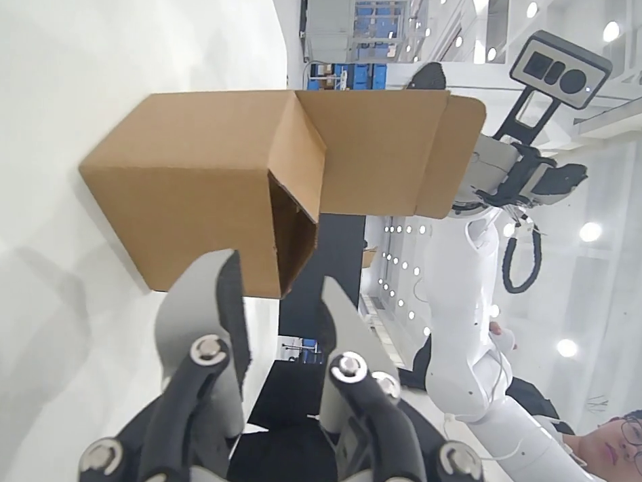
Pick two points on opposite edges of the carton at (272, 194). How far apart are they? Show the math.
Physical size ≈ 19.5 cm
Opposite edges: (93, 194), (455, 194)
Apparent size = 455 − 93 = 362 px
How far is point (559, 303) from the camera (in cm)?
424.0
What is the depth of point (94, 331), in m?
0.146
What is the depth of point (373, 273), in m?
6.642
